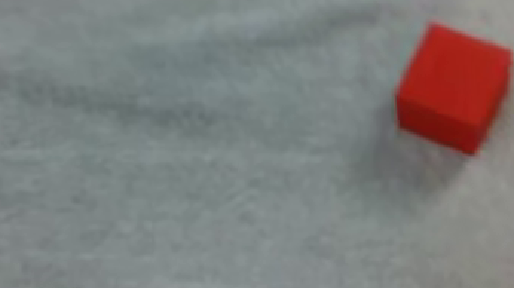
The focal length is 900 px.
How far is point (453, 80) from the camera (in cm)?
39.3
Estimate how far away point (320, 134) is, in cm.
43.4
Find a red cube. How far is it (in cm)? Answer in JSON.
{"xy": [453, 85], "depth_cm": 39.2}
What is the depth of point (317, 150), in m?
0.43
